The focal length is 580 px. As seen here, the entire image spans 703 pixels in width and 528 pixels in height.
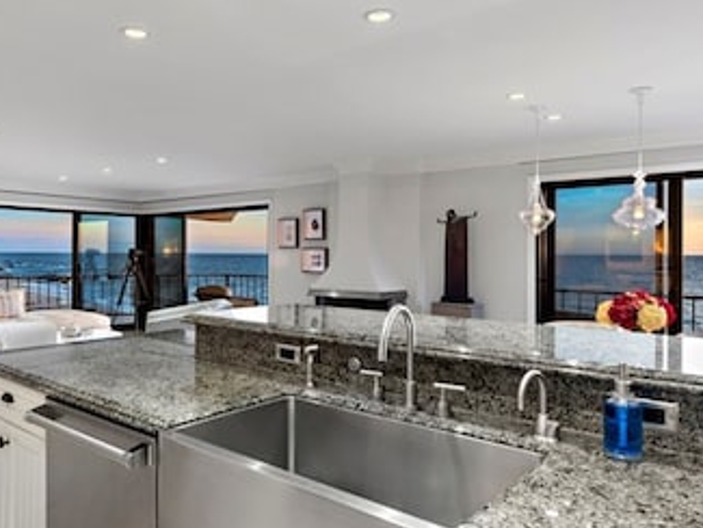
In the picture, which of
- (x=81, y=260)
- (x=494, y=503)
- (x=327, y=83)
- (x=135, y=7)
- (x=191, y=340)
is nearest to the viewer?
(x=494, y=503)

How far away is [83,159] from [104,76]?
118 inches

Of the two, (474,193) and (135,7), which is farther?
(474,193)

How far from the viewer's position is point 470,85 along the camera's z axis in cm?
364

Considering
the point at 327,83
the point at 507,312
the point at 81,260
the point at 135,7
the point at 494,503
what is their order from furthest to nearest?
the point at 81,260 > the point at 507,312 > the point at 327,83 > the point at 135,7 > the point at 494,503

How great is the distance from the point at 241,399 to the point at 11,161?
551cm

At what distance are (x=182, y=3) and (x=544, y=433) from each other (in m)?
2.05

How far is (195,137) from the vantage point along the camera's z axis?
491cm

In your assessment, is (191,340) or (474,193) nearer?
(191,340)

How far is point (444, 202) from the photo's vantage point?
6499mm

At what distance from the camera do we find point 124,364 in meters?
2.14

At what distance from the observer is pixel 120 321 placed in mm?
9345

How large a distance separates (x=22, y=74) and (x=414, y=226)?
443 cm

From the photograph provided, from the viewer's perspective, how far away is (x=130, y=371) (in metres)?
2.04

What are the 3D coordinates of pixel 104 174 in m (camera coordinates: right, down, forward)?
(-3.11, -1.12, 6.90)

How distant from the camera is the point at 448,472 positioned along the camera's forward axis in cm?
154

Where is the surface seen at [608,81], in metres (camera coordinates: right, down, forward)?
(1.47, -1.06, 3.60)

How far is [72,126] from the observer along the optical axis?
4.39 meters

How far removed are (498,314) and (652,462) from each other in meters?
4.87

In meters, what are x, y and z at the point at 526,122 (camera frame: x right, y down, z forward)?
(1.31, -1.09, 4.69)

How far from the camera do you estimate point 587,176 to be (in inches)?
224

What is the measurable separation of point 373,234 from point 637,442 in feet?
17.7

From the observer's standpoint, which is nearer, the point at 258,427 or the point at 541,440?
the point at 541,440
